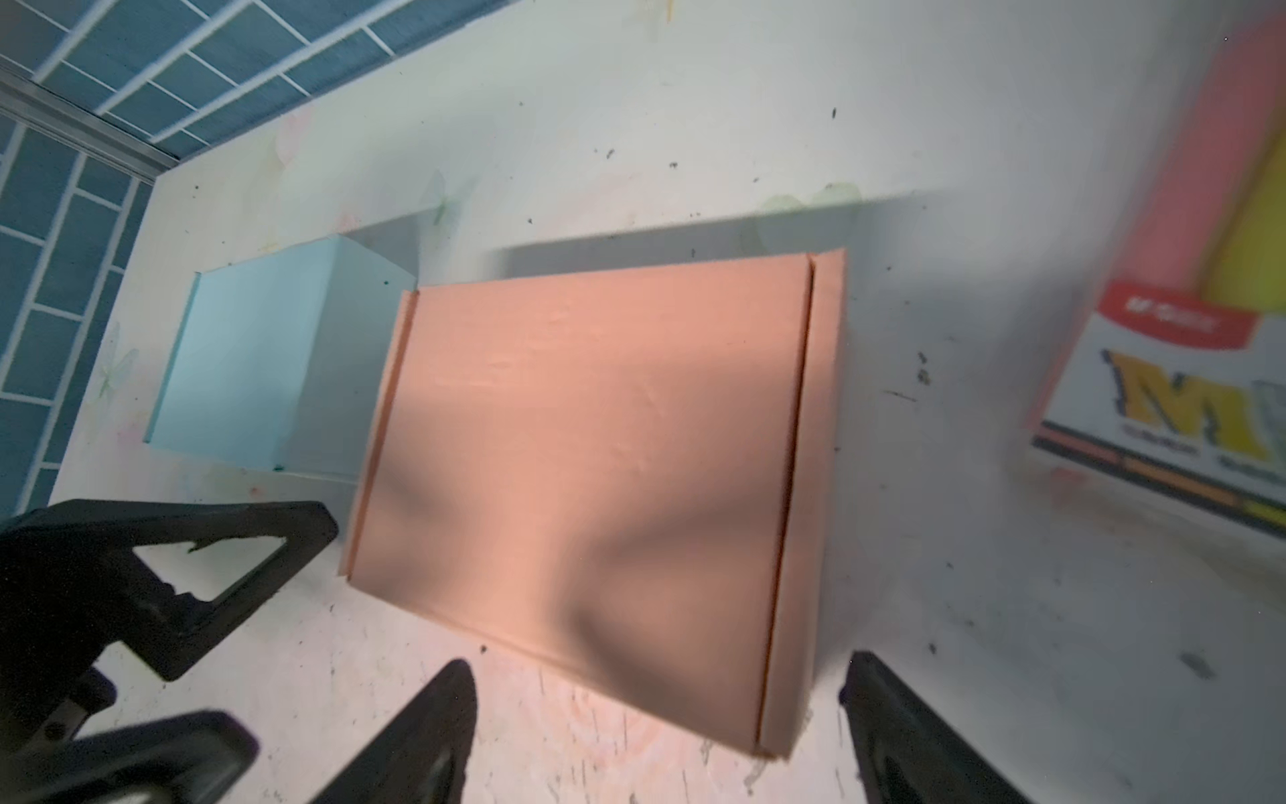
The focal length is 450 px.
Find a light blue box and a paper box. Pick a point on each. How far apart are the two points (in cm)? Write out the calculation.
Light blue box: pixel (242, 356), depth ≈ 22.6 cm
Paper box: pixel (591, 474), depth ≈ 12.1 cm
Difference in the image plane ≈ 19.3 cm
Depth difference = 22.6 - 12.1 = 10.5 cm
Straight-line distance = √(difference in the image plane² + depth difference²) = √(19.3² + 10.5²) = 22.0 cm
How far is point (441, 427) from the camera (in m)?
0.15
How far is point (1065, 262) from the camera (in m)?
0.12
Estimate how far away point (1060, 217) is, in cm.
12.0
